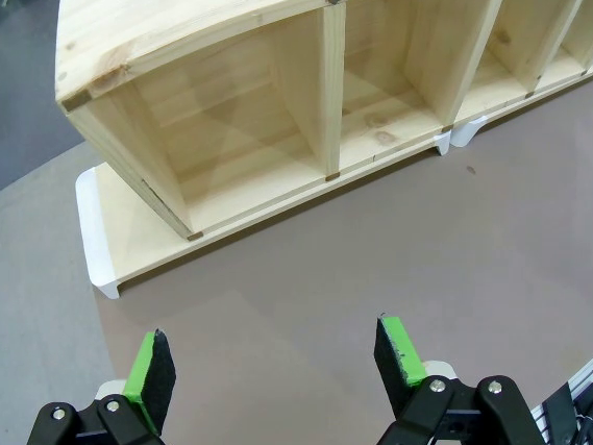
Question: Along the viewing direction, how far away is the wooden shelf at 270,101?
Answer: 52.4 cm

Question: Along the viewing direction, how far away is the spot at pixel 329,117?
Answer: 36.6 cm

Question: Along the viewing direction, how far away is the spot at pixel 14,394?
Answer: 122.0 cm

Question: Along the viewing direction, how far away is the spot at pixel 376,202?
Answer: 52.8 cm

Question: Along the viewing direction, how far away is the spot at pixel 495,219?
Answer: 50.6 cm

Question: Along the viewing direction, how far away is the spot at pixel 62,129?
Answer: 148.8 cm

